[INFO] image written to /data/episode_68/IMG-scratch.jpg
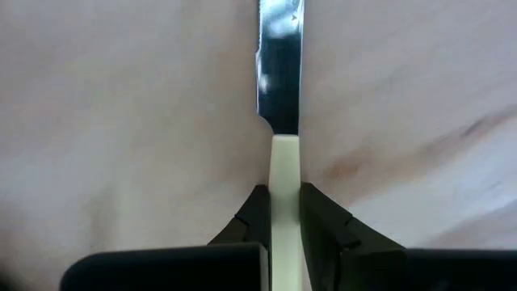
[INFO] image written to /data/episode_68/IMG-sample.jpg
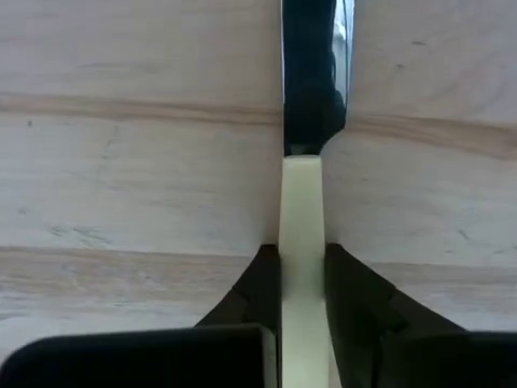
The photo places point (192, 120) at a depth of 71 mm.
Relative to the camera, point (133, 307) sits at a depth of 94 mm.
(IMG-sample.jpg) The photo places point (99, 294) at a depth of 93 mm.
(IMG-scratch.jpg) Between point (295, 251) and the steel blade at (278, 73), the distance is 73 mm.
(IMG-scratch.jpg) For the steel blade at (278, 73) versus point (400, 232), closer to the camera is the steel blade at (278, 73).
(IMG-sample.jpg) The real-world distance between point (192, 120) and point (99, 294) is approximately 55 mm.
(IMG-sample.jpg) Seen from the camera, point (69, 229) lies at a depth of 84 mm.
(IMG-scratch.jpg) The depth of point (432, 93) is 108 mm.
